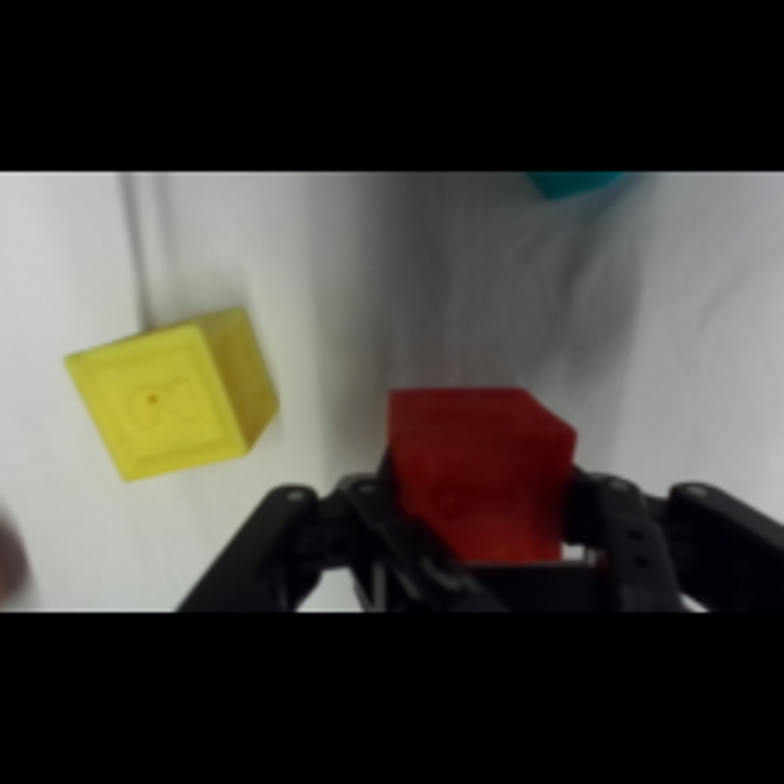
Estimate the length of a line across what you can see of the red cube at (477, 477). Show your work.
Physical span ≈ 5.3 cm
Opposite edges: (393, 477), (568, 477)
Span in pixels = 568 - 393 = 175 px
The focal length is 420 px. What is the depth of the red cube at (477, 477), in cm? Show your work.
Distance from the camera = focal length · physical span / span in pixels = 420 · 5.3 / 175 = 12.7 cm
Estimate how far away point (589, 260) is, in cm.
19.6
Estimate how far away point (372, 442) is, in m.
0.226
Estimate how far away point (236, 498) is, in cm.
23.8
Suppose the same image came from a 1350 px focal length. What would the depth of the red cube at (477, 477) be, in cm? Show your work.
Distance from the camera = focal length · physical span / span in pixels = 1350 · 5.3 / 175 = 40.9 cm
